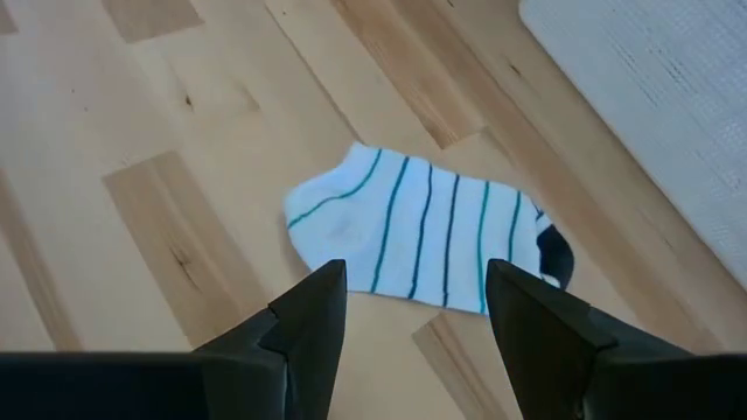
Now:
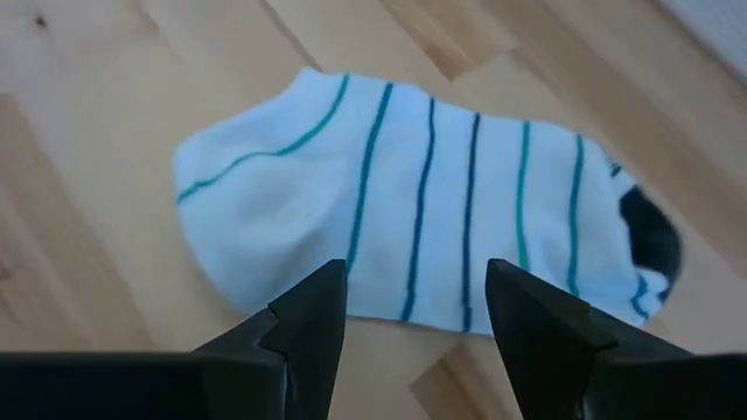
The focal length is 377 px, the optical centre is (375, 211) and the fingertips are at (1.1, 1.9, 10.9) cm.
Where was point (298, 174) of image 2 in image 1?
[352, 211]
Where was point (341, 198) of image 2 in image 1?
[375, 227]
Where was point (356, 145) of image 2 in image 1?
[385, 194]
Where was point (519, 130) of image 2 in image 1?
[483, 187]
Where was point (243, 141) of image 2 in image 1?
[323, 190]
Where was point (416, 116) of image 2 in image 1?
[421, 177]
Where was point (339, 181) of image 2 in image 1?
[374, 216]
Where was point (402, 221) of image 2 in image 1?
[410, 241]
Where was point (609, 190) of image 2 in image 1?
[533, 228]
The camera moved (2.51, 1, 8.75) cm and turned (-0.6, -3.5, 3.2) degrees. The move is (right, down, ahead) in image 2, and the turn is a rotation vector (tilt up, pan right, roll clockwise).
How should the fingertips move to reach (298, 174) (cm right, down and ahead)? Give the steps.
Match in image 1: (352, 211)
Lens distortion: small
With the camera's turn undone = (352, 211) rotated by (0.6, 3.5, -3.2) degrees = (375, 208)
Disparity in x = 375 − 298 = 77 px
Pixels from centre = 375 − 375 = 0 px
Depth = (focal length × move right − pixels from centre × move ahead) / disparity = (377 × 2.51 − 0 × 8.75) / 77 = (946.27 − 0) / 77 = 946.27 / 77 = 12.3 cm
Right of the camera = (x − centre x) × depth / focal length = (298 − 375) × 12.3 / 377 = -2.5 cm
Down from the camera = (y − centre y) × depth / focal length = (174 − 211) × 12.3 / 377 = -1.2 cm
Offset = (right, down, depth) − fingertips = (-2.5, -1.2, 12.3) − (1.1, 1.9, 10.9) = (-3.6, -3.1, 1.4) cm
Is that point where the fingertips would close? no
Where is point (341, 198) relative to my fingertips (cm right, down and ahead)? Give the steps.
Match in image 1: (375, 227)
Lens distortion: small
With the camera's turn undone = (375, 227) rotated by (0.6, 3.5, -3.2) degrees = (399, 222)
Disparity in x = 399 − 341 = 58 px
Pixels from centre = 399 − 375 = 24 px
Depth = (focal length × move right − pixels from centre × move ahead) / disparity = (377 × 2.51 − 24 × 8.75) / 58 = (946.27 − 210) / 58 = 736.27 / 58 = 12.7 cm
Right of the camera = (x − centre x) × depth / focal length = (341 − 375) × 12.7 / 377 = -1.1 cm
Down from the camera = (y − centre y) × depth / focal length = (198 − 211) × 12.7 / 377 = -0.4 cm
Offset = (right, down, depth) − fingertips = (-1.1, -0.4, 12.7) − (1.1, 1.9, 10.9) = (-2.2, -2.3, 1.8) cm
Is that point where the fingertips would close? no
